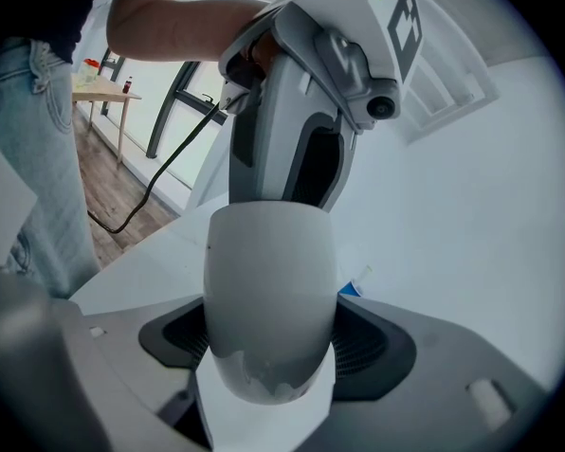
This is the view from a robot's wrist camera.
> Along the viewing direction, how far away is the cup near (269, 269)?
63 millimeters.
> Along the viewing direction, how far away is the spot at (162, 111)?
964 millimeters.
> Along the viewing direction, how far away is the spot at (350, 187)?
919 millimeters.
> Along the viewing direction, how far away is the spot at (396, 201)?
607 millimeters.
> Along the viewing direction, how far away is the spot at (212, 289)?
70 millimeters.
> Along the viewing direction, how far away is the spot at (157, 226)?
1013 millimeters.
